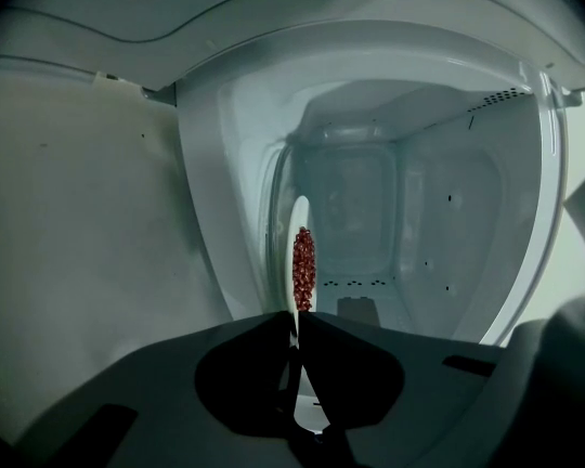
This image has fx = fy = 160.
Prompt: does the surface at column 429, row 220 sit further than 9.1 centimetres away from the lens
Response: Yes

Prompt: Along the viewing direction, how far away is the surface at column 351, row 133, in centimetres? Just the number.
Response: 22.4

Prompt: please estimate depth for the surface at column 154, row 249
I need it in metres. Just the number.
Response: 0.075

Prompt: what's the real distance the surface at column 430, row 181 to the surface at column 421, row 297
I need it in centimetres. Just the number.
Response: 17.5

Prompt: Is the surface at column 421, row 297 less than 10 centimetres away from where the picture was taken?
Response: No

